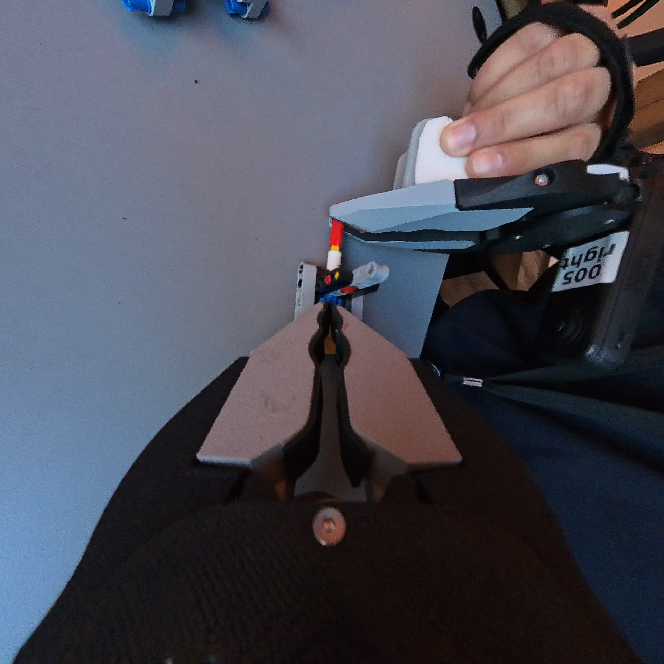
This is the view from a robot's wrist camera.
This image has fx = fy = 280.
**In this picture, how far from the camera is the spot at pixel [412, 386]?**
84 mm

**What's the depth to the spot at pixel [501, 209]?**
138 mm

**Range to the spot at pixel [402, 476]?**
61 mm

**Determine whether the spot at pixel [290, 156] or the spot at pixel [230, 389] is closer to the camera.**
The spot at pixel [230, 389]

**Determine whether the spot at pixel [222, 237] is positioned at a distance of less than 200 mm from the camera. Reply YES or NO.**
YES

